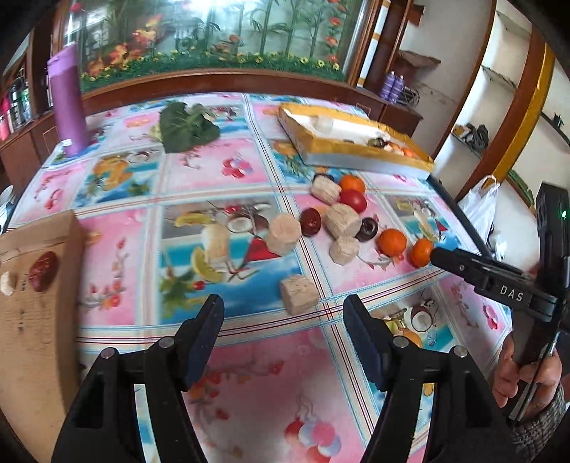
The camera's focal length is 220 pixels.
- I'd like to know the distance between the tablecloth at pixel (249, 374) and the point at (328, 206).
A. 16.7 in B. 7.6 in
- B
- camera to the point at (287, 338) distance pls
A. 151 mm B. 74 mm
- A
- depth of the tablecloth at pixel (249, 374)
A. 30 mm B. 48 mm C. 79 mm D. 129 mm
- D
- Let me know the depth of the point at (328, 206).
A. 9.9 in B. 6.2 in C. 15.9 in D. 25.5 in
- A
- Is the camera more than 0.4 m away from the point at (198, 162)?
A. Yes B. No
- B
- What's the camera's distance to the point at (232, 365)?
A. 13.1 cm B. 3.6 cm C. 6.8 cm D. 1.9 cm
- A
